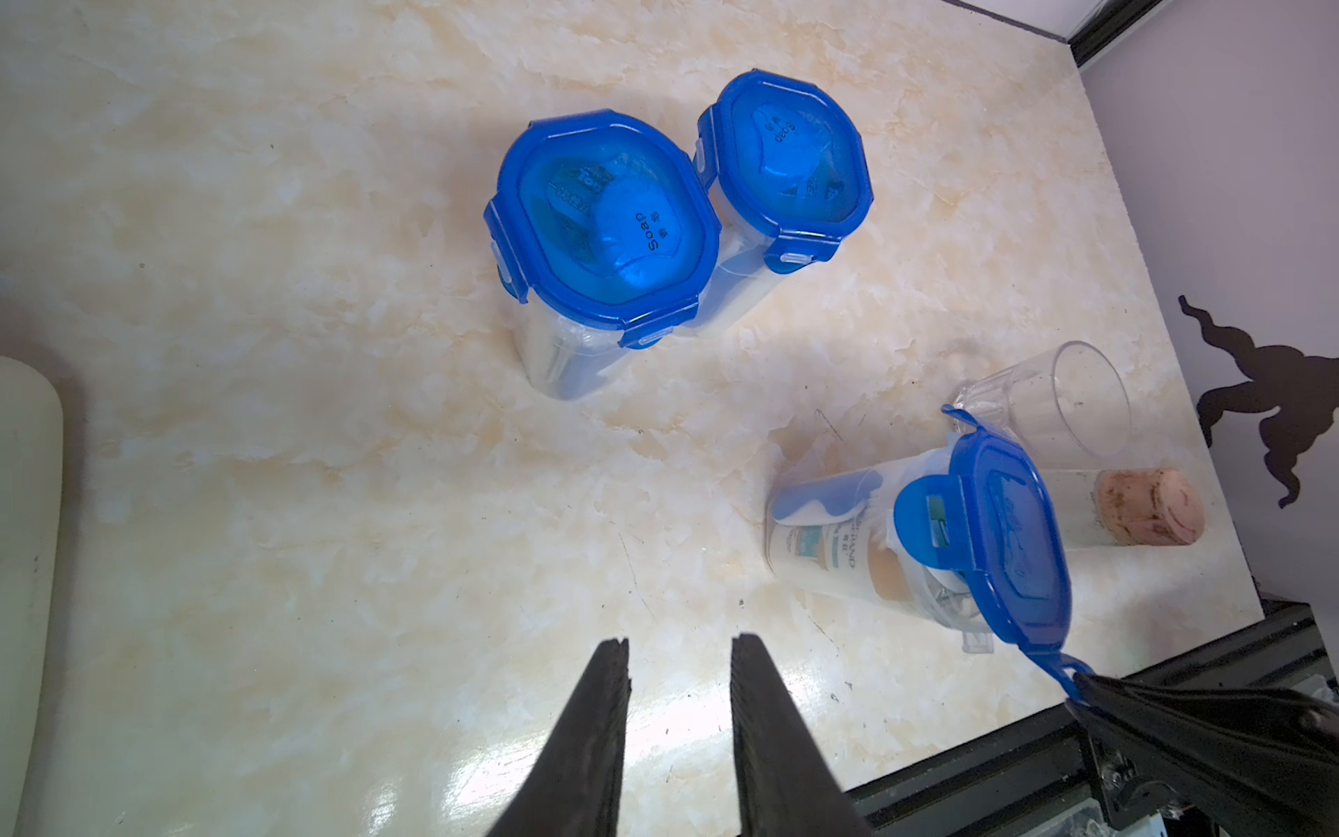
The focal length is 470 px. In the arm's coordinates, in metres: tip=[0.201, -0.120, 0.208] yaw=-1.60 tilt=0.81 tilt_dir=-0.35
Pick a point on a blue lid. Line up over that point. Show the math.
Blue lid: at (602, 222)
Spot straight below the gripper: (569, 591)
Error right in the image ≈ -0.013 m, after correcting for the viewing angle (in raw pixels, the point is right of the landing spot)
Error up in the image ≈ 0.130 m
Image right, in the arm's axes = (cos(yaw), sin(yaw)) = (cos(-1.60), sin(-1.60)) = (-0.029, -1.000)
Image up, in the arm's axes = (-sin(yaw), cos(yaw)) = (1.000, -0.029)
Move = error right × image right + error up × image up = -0.013 × (-0.029, -1.000) + 0.130 × (1.000, -0.029) = (0.130, 0.009) m
Target = tip + move = (0.201, -0.120) + (0.130, 0.009) = (0.331, -0.111) m
Distance to move = √(0.130² + 0.009²) = 0.130 m
Lined up before moving (within 0.02 m)? 0.130 ≥ 0.02, so no
